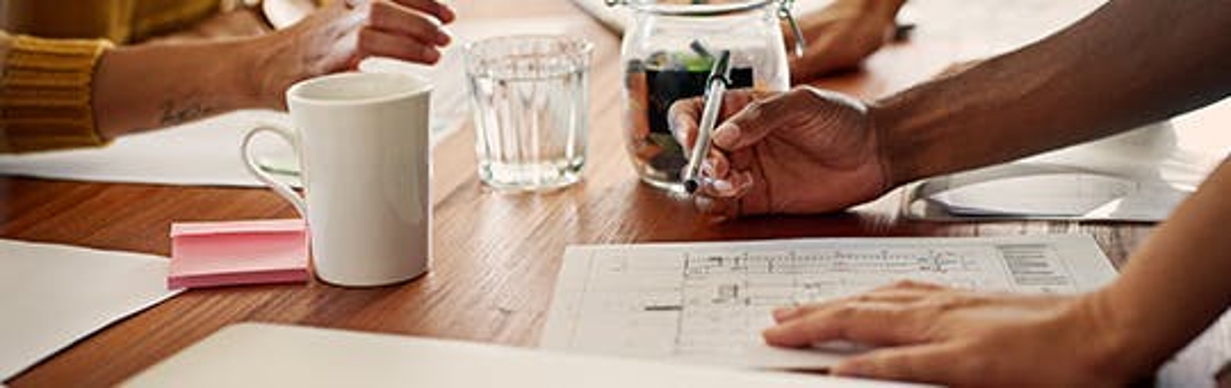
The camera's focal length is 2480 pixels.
Along the camera's viewing axis, the clear drinking glass at pixel (530, 110) is 1.57 m out.
The clear drinking glass at pixel (530, 110) measures 0.07 m across.
The architectural blueprint at pixel (778, 277) and the metal pen at pixel (707, 117) sit about 0.17 m from each other.
The camera's distance to the architectural blueprint at pixel (778, 277) comes out to 1.35 m.
Seen from the camera, the metal pen at pixel (707, 117) lies at a depth of 1.49 m.
The white ceramic mug at pixel (361, 174) has a depth from the camera of 1.34 m.
For the white ceramic mug at pixel (361, 174), the width is 0.09 m.
